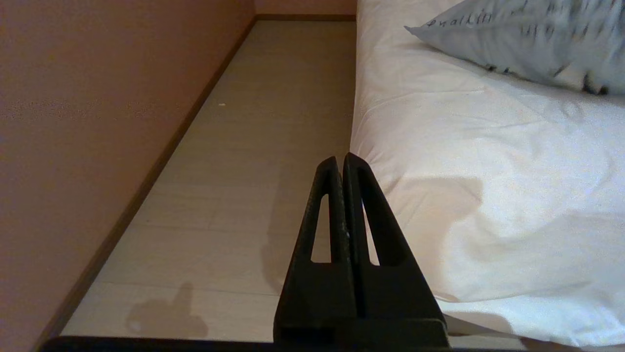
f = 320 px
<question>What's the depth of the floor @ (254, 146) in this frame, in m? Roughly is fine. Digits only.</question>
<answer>1.24</answer>
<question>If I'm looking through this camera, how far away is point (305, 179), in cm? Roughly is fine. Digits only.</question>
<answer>112</answer>
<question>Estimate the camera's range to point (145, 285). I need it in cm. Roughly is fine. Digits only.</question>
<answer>87</answer>
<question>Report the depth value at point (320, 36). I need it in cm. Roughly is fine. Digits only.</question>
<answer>189</answer>
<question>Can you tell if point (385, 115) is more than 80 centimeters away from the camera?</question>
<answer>no</answer>
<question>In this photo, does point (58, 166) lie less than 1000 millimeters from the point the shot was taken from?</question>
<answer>yes</answer>
